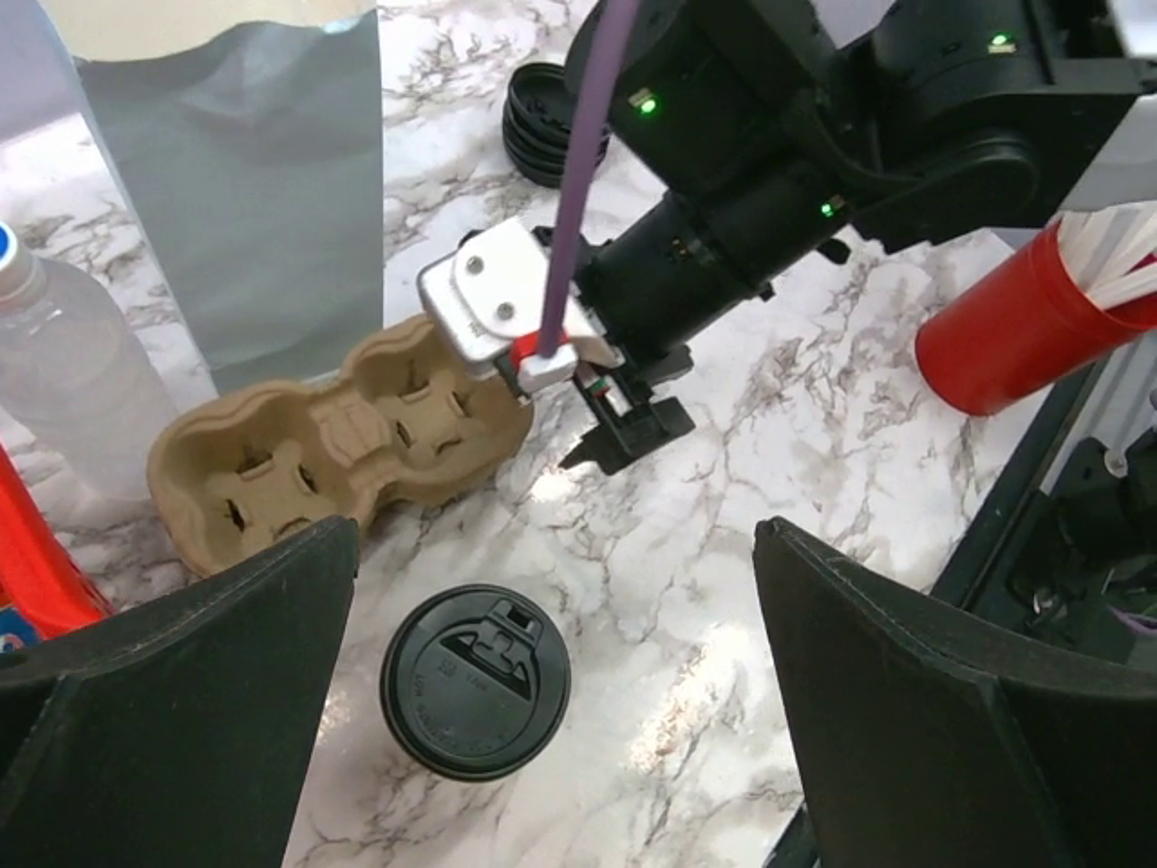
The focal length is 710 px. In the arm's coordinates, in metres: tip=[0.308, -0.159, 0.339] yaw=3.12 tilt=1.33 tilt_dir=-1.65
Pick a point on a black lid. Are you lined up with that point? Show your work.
Black lid: pixel (474, 680)
Where the gripper would land if lowered straight down: (457, 670)
Error right in the picture ≈ 0.008 m
Error up in the picture ≈ -0.005 m
Picture right, in the arm's axes = (cos(yaw), sin(yaw)) = (cos(3.12), sin(3.12)) = (-1.000, 0.022)
Picture up, in the arm's axes = (-sin(yaw), cos(yaw)) = (-0.022, -1.000)
Move = error right × picture right + error up × picture up = 0.008 × (-1.000, 0.022) + (-0.005) × (-0.022, -1.000) = (-0.008, 0.005) m
Target = tip + move = (0.308, -0.159) + (-0.008, 0.005) = (0.300, -0.154) m
Distance to move = √((-0.008)² + 0.005²) = 0.009 m
Lined up (within 0.02 m)? 0.009 < 0.02, so yes
